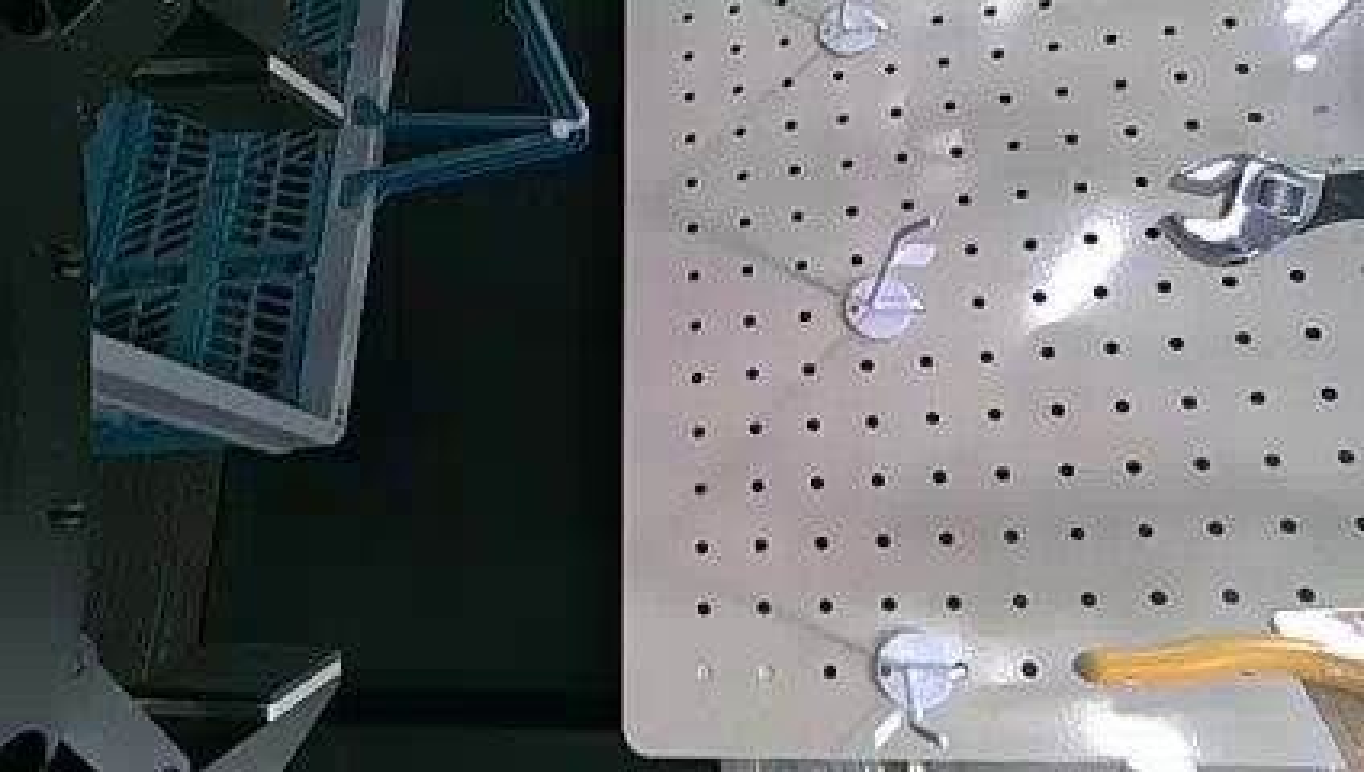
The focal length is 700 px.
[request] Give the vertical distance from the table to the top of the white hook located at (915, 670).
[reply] 7 centimeters
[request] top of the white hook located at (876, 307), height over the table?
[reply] 10 centimeters
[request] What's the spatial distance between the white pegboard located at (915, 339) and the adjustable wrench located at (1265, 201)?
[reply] 14 centimeters
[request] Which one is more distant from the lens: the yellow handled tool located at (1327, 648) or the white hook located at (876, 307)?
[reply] the white hook
